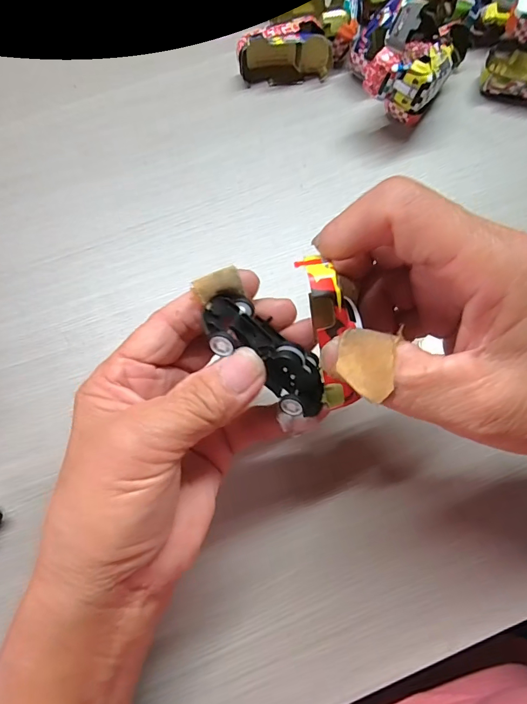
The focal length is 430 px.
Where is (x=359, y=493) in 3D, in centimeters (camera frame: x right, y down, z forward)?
(5.3, 7.8, 23.4)

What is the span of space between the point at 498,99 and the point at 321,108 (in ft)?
0.429

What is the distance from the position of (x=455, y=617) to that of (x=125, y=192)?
1.041ft

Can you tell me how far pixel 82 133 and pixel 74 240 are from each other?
0.086 m

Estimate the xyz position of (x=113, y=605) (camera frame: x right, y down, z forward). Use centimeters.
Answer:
(-5.3, 9.0, 15.2)

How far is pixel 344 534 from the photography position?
227 millimetres

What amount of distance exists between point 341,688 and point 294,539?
70mm

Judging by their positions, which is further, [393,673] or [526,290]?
[393,673]

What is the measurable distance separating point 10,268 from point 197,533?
0.689 ft

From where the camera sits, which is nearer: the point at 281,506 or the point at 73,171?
the point at 281,506

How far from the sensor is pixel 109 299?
0.268 metres

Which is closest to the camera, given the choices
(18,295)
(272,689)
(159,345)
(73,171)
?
(159,345)

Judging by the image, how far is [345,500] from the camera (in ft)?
0.764

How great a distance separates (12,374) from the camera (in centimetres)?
25.0

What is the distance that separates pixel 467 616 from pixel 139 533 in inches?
7.07

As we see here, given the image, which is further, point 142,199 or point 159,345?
point 142,199

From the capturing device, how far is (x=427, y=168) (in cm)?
29.9

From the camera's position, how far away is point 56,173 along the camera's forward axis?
29.6 centimetres

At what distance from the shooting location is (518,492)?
0.227 meters

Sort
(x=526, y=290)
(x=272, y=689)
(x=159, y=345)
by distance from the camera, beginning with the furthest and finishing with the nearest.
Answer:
(x=272, y=689) > (x=159, y=345) > (x=526, y=290)

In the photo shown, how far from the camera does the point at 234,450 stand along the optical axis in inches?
7.66

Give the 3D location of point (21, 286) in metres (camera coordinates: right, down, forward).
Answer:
(-0.152, -0.041, 0.267)

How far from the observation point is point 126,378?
0.174 meters
